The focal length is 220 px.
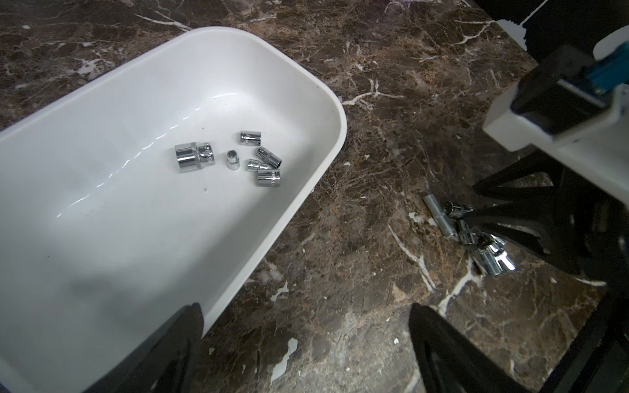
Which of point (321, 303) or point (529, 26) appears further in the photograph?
point (529, 26)

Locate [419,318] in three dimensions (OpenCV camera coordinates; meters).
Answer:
(0.045, 0.049, 0.090)

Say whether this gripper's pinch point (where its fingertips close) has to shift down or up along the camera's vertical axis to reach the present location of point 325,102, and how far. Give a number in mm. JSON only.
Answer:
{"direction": "up", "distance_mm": 124}

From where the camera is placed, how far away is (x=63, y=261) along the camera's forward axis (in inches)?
6.30

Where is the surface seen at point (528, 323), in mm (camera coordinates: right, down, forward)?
(218, 123, 218)

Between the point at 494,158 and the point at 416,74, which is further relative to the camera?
the point at 416,74

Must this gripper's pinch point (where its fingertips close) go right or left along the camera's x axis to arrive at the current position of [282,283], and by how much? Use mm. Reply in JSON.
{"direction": "left", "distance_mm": 22}

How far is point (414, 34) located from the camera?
383 millimetres

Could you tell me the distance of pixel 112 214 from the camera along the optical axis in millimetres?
179

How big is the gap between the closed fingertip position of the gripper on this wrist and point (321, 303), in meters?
0.10

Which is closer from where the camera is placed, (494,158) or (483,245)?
(483,245)

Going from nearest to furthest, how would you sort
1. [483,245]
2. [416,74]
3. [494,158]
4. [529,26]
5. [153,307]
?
[153,307], [483,245], [494,158], [416,74], [529,26]

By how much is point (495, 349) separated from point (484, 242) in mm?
94

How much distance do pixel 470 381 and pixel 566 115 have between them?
134 mm

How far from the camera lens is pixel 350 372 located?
0.567 ft

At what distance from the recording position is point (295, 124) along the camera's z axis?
0.23m

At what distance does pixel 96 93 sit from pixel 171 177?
0.07 m

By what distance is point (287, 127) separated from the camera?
23.8cm

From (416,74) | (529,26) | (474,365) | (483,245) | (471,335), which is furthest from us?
(529,26)

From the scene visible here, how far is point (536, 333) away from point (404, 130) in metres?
0.24

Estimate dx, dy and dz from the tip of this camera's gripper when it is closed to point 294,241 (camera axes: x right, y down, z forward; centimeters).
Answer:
(-1.4, -0.7, 10.9)

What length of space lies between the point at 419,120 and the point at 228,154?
25.2cm

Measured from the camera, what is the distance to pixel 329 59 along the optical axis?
31.3cm

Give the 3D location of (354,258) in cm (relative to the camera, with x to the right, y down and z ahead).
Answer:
(4.3, 6.0, 20.9)

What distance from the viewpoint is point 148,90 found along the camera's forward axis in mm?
182

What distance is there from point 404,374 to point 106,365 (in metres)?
0.21

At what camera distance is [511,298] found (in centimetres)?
22.5
